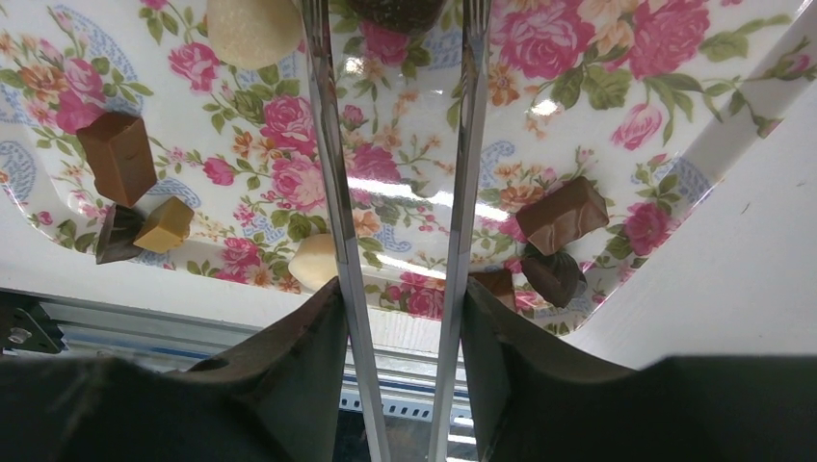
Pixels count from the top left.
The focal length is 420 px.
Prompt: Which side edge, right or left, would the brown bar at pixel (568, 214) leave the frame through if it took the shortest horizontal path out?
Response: right

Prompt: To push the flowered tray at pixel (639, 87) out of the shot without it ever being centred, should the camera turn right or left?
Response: left

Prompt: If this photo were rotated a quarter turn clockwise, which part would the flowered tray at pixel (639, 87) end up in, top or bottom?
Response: bottom

